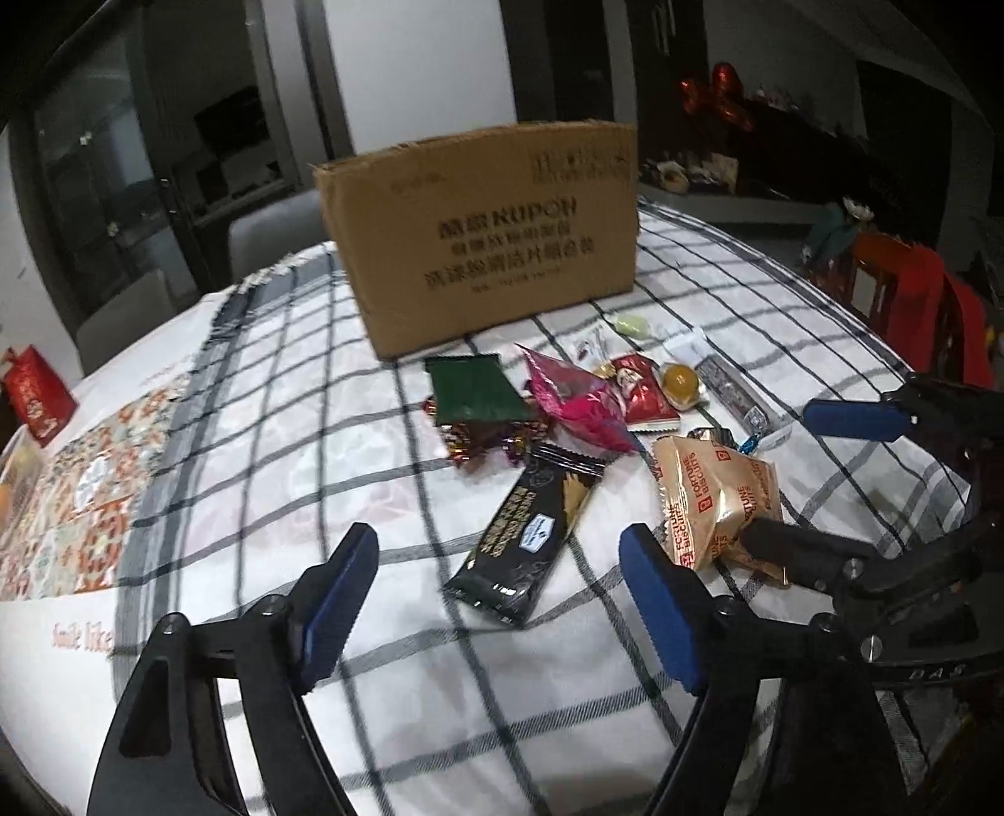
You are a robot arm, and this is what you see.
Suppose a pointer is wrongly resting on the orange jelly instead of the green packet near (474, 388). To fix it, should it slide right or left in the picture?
Left
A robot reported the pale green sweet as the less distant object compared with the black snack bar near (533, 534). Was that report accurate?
No
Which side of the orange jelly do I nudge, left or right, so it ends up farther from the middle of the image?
Left
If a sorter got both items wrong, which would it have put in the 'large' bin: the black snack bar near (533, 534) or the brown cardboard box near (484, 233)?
The black snack bar
